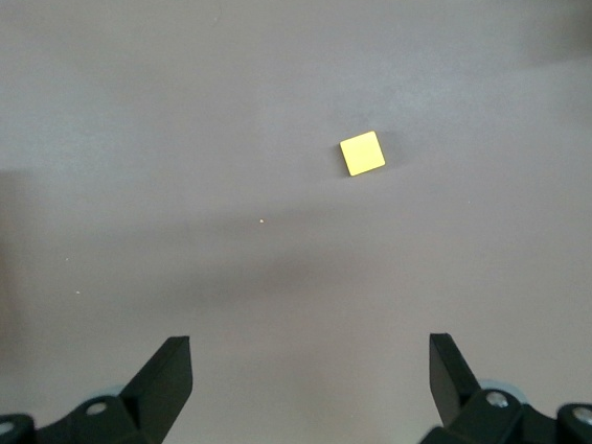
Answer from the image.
the 3d offset from hand to the yellow block in hand frame
(in cm) No need to be exact.
=> 5 right, 7 up and 39 forward
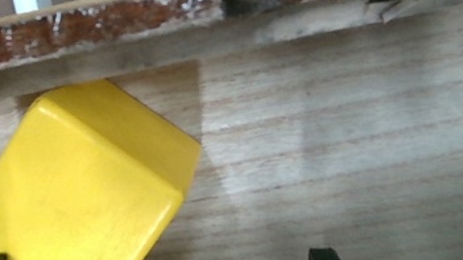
the 3d offset from hand to the yellow block in hand frame
(in cm) No need to be exact.
=> 2 left, 3 up and 2 back
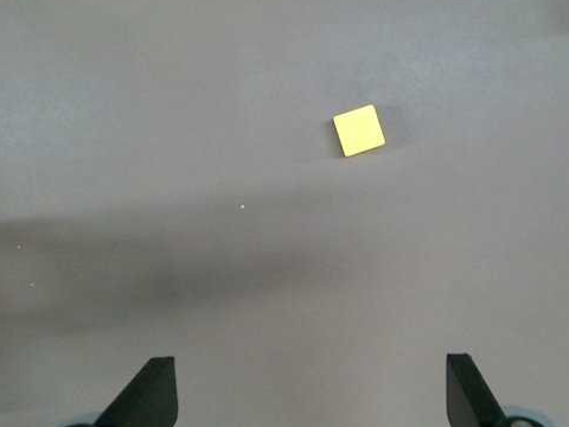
the 3d offset from hand to the yellow block in hand frame
(in cm) No need to be exact.
=> 3 right, 9 up and 38 forward
